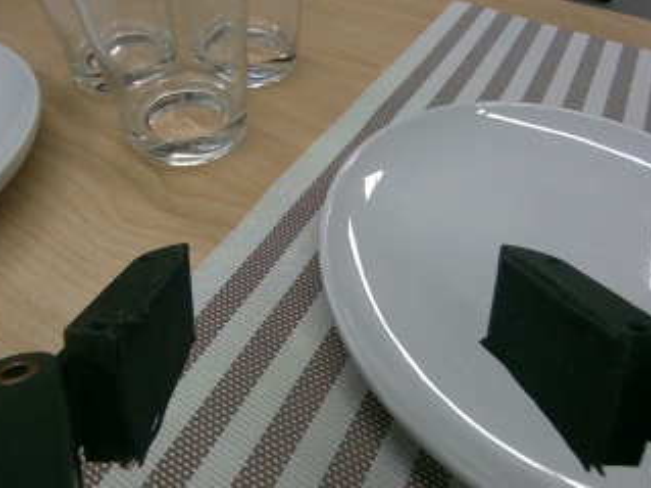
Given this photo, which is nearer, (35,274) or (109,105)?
(35,274)

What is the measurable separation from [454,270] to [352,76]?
156 mm

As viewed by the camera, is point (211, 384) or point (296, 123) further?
point (296, 123)

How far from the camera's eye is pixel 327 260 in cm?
16.4

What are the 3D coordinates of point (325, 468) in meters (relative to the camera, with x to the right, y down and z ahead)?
(0.000, 0.069, 0.136)

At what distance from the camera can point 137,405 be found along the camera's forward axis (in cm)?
6.8

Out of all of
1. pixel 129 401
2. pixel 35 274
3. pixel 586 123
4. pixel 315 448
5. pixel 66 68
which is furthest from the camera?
pixel 66 68

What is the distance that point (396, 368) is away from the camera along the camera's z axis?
14.6 centimetres

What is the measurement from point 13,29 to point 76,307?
0.811 feet

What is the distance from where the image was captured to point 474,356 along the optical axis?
16.0 cm

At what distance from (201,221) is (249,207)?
2.3 cm

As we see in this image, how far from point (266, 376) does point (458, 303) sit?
78 mm

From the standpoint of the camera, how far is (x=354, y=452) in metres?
0.14

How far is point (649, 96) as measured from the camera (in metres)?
0.28

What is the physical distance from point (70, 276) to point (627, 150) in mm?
263

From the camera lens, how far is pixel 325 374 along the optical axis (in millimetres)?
155

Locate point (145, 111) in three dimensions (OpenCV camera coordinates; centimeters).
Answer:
(-8.0, -5.9, 19.3)

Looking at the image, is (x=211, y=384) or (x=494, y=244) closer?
(x=211, y=384)

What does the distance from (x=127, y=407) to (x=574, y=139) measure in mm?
241

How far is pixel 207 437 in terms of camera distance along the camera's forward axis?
13.9 centimetres

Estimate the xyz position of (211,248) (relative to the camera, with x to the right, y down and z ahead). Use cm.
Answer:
(-4.9, 0.2, 18.7)

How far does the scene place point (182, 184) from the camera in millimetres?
210

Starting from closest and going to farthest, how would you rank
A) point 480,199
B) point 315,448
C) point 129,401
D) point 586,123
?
1. point 129,401
2. point 315,448
3. point 480,199
4. point 586,123
